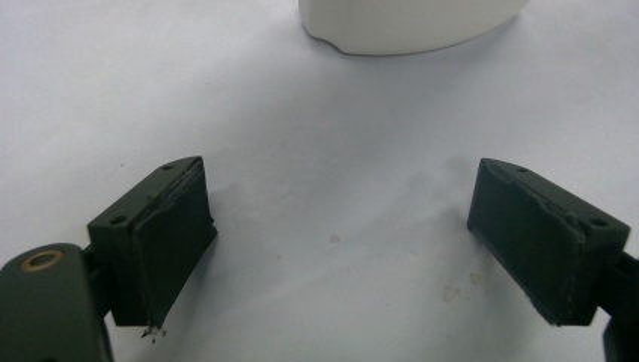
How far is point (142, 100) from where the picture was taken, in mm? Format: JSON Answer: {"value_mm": 120}
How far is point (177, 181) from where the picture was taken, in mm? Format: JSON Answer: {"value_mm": 80}
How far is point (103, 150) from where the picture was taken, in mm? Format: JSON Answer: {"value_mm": 111}
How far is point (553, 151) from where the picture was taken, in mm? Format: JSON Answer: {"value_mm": 115}
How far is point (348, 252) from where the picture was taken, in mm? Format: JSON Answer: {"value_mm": 99}
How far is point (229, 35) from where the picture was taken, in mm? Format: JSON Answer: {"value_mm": 134}
